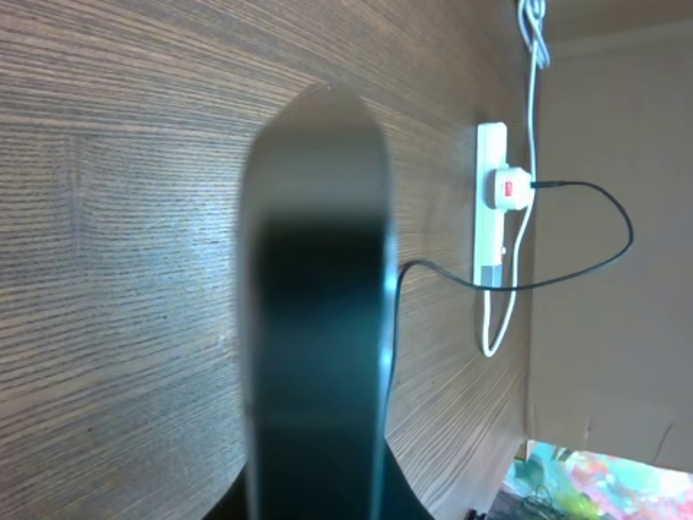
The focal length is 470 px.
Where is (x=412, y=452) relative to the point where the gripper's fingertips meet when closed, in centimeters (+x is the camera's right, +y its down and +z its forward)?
(1.5, -0.5, -2.4)

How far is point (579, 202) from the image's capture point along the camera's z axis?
869mm

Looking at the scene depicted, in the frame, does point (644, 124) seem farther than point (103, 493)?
Yes

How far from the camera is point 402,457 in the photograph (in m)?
0.071

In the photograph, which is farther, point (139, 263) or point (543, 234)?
point (543, 234)

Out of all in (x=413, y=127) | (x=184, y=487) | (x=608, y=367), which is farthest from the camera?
(x=608, y=367)

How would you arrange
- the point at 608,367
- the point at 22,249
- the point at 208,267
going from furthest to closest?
1. the point at 608,367
2. the point at 208,267
3. the point at 22,249

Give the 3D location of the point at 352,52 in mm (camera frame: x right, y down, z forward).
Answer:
(4, -142, 321)

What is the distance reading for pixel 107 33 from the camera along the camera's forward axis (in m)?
0.171

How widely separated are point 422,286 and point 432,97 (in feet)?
0.585

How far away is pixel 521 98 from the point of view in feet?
2.519

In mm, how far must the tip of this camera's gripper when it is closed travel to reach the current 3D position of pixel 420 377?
373

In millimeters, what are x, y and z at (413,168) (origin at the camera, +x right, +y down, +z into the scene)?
(58, -81, 415)

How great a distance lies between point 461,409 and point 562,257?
456 millimetres

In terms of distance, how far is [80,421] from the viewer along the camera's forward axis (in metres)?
0.167

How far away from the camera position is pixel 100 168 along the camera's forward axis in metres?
0.171

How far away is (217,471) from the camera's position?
2.52 inches

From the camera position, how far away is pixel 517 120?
0.755m

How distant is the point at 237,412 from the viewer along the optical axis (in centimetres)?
23.8

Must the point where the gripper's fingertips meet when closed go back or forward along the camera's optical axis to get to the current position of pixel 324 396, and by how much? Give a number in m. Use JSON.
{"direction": "back", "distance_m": 0.040}

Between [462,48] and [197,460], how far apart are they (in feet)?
1.584

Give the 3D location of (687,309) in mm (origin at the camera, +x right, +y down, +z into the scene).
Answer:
(570, 83, 802)

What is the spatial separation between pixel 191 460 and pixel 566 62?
902mm

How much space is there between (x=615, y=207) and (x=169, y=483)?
86.5 centimetres

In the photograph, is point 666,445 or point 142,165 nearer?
point 142,165

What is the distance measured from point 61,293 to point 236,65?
136 mm

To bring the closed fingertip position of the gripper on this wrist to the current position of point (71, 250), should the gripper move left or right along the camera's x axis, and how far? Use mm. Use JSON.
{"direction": "left", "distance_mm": 93}
